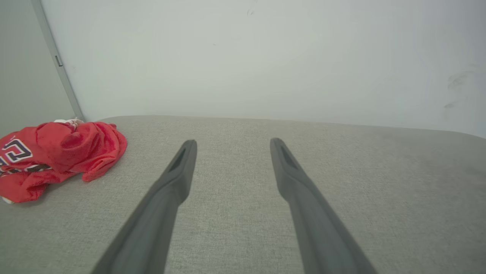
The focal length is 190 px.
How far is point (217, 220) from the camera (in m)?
0.22
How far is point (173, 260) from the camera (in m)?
0.18
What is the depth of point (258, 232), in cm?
20.9
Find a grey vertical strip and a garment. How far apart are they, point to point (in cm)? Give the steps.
Grey vertical strip: at (56, 61), depth ≈ 59.6 cm
Garment: at (56, 156), depth ≈ 22.9 cm
Difference in the image plane ≈ 47.9 cm
Depth difference = 59.6 - 22.9 = 36.7 cm
Distance = √(difference in the image plane² + depth difference²) = √(47.9² + 36.7²) = 60.3 cm
